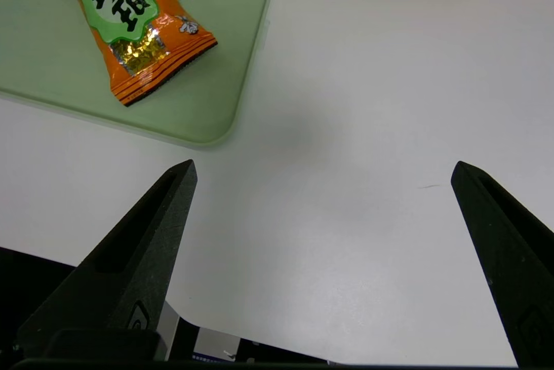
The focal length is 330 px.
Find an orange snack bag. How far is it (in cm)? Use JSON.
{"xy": [151, 39], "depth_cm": 29.3}
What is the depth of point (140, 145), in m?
0.326
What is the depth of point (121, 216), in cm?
32.4
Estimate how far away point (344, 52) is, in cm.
33.2
